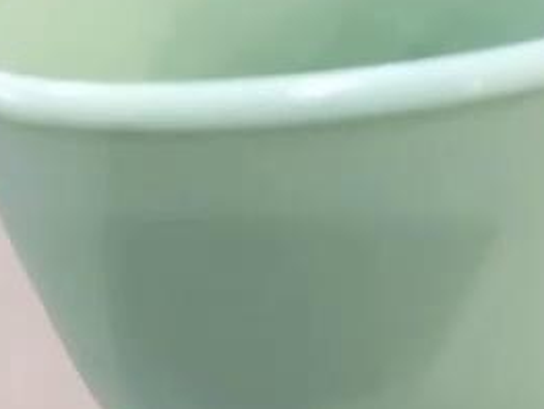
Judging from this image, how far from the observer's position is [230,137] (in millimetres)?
53

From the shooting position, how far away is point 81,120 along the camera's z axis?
5.5 cm

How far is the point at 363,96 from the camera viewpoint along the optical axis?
51mm

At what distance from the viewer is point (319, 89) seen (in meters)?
0.052
